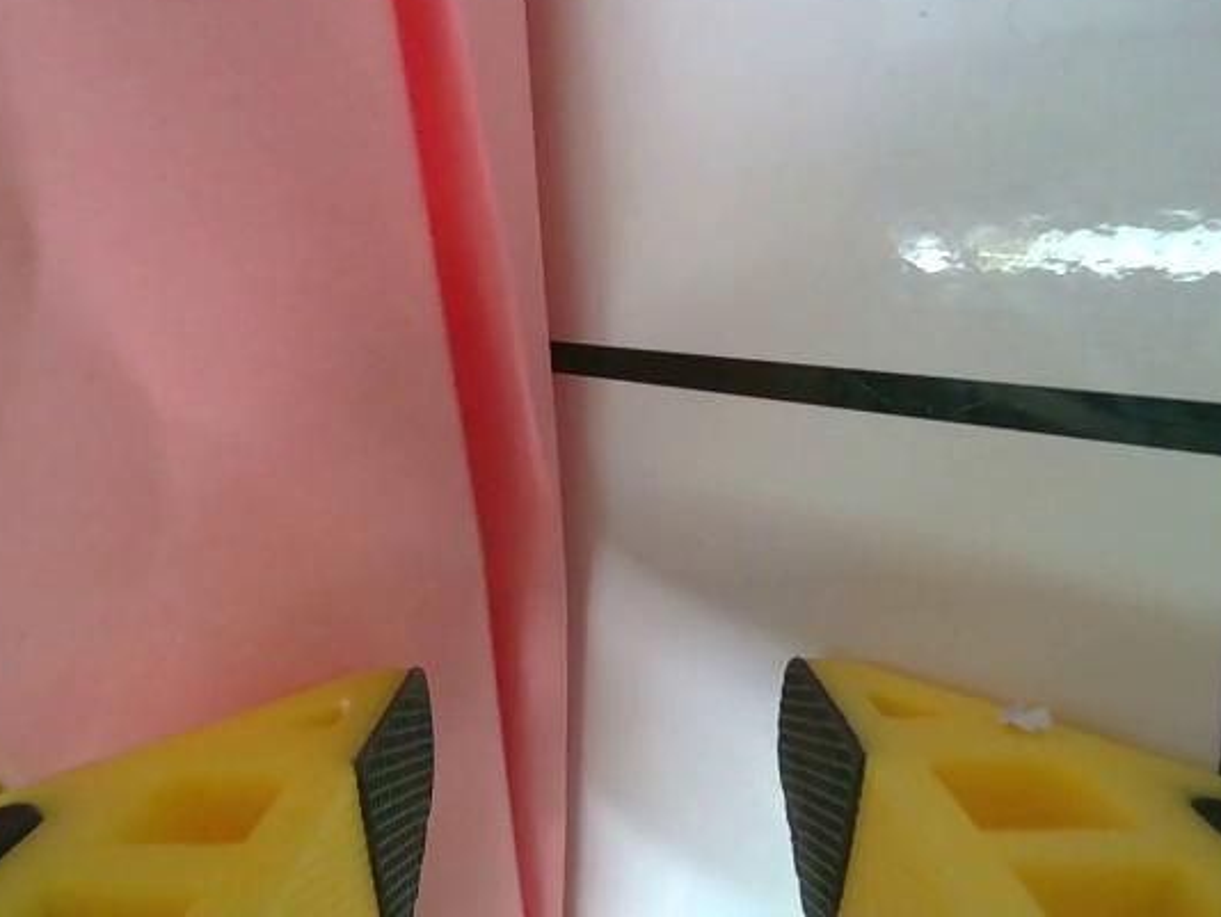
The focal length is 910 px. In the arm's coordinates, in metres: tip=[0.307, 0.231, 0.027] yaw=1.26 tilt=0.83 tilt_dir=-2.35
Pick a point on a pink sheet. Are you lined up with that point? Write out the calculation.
Pink sheet: at (225, 442)
Spot straight below the gripper: (708, 658)
Offset right in the picture ≈ -0.055 m
Offset up in the picture ≈ 0.023 m
Picture right, in the arm's axes = (cos(yaw), sin(yaw)) = (cos(1.26), sin(1.26)) = (0.306, 0.952)
Picture up, in the arm's axes = (-sin(yaw), cos(yaw)) = (-0.952, 0.306)
Move = offset right × picture right + offset up × picture up = -0.055 × (0.306, 0.952) + 0.023 × (-0.952, 0.306) = (-0.039, -0.045) m
New position = tip + move = (0.307, 0.231) + (-0.039, -0.045) = (0.268, 0.186) m
Length of the move = √((-0.039)² + (-0.045)²) = 0.060 m
Lined up (within 0.02 m)? 0.060 ≥ 0.02, so no
